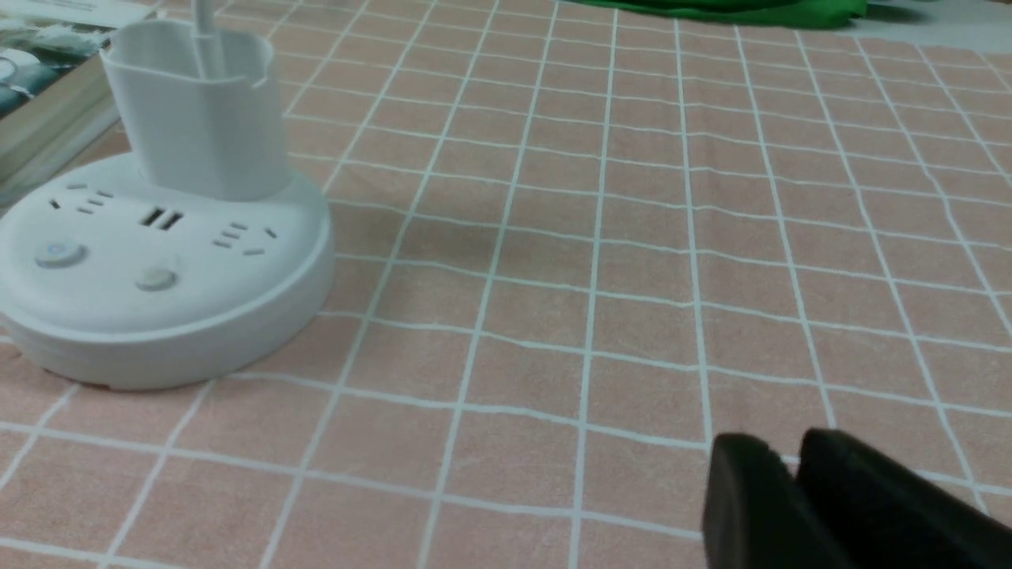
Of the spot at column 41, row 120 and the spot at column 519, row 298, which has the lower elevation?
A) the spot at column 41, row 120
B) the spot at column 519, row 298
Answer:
B
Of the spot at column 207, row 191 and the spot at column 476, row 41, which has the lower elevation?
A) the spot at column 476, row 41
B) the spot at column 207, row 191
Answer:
A
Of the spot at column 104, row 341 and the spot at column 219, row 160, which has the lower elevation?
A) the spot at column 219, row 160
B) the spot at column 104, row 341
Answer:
B
